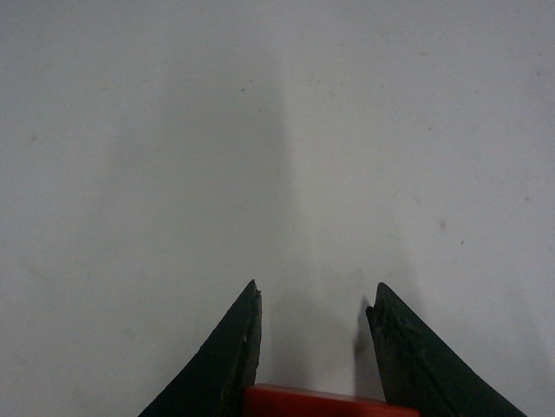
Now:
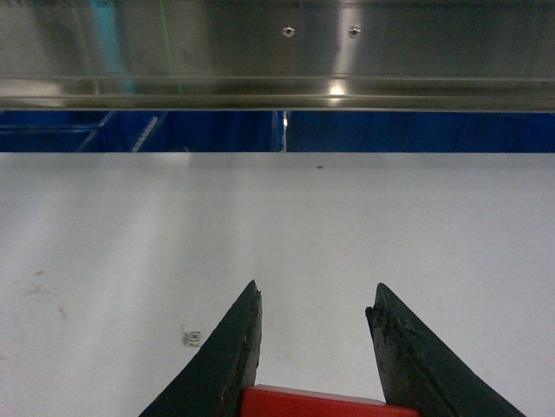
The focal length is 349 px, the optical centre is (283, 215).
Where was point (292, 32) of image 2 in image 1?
out of view
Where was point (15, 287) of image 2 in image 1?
out of view
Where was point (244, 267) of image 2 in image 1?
[80, 136]
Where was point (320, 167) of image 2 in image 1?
out of view
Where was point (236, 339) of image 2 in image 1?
on the gripper
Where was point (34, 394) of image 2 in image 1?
out of view
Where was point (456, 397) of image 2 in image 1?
on the gripper
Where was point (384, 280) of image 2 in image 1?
[384, 146]
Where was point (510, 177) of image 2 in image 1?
out of view
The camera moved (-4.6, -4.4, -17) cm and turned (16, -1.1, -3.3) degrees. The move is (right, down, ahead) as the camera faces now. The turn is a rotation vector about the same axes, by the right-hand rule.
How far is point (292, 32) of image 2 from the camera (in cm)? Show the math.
Same point in image 1: out of view, so can't triangulate
Estimated depth ~ 29.4 cm
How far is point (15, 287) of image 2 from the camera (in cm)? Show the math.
Same point in image 1: out of view, so can't triangulate
Estimated depth ~ 30.5 cm
